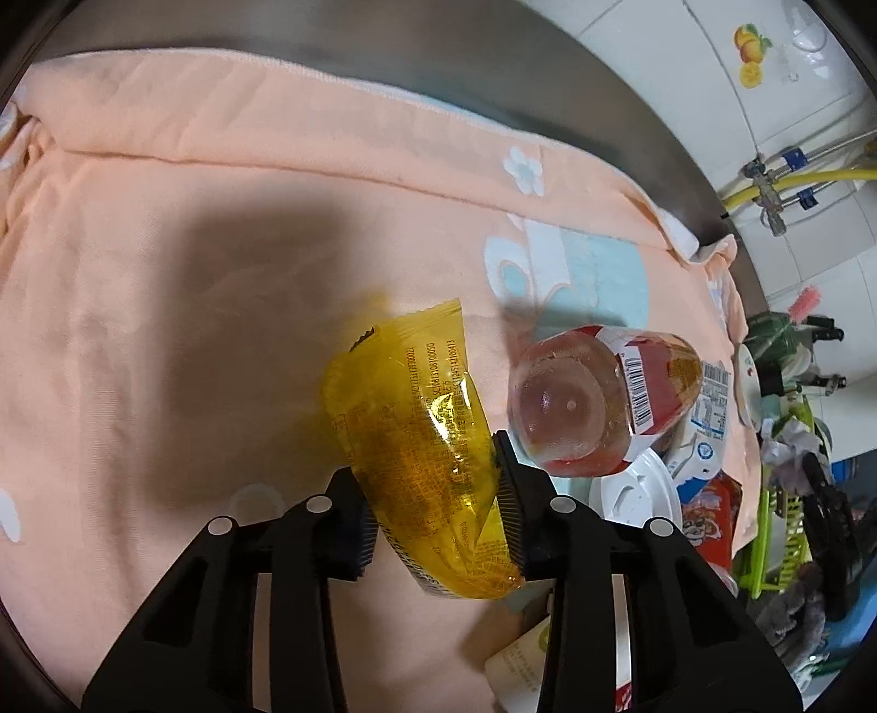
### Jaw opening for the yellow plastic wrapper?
Roughly 42 millimetres

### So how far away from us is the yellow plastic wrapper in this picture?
Roughly 95 millimetres

